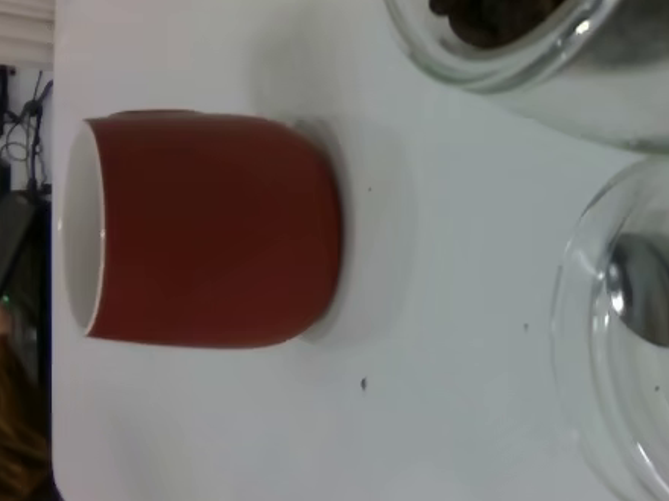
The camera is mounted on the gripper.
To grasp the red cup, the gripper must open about 4.5 inches.
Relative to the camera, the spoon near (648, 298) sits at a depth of 8.2 inches.
